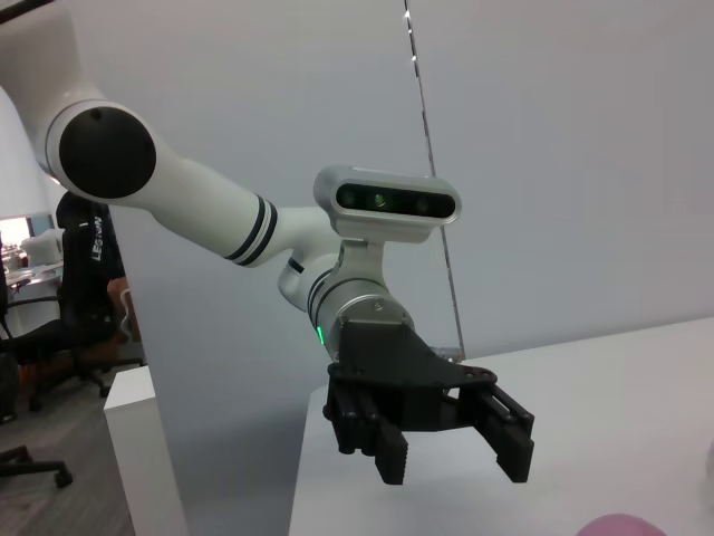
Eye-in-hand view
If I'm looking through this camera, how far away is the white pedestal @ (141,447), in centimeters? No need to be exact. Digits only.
159
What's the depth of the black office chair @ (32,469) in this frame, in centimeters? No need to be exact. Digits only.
239
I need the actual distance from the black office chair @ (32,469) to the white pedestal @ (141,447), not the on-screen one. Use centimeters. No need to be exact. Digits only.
106
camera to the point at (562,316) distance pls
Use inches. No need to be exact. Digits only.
33
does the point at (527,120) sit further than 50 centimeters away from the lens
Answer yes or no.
yes
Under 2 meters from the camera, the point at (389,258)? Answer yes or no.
yes
